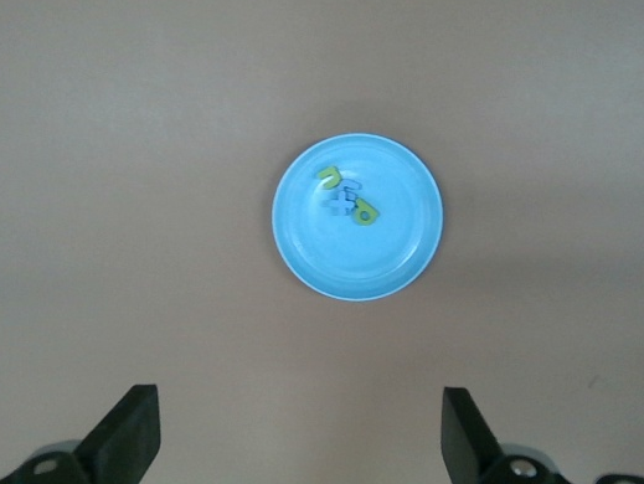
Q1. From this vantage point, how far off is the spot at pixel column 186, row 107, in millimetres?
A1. Roughly 572 millimetres

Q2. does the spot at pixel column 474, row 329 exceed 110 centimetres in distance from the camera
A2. Nope

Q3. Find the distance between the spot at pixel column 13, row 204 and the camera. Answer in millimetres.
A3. Roughly 602 millimetres

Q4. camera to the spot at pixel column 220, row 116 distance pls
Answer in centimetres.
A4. Roughly 57.2 centimetres

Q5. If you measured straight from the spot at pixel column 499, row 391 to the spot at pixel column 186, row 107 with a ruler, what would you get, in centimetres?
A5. Roughly 53.6 centimetres

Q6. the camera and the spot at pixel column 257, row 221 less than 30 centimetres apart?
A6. Nope

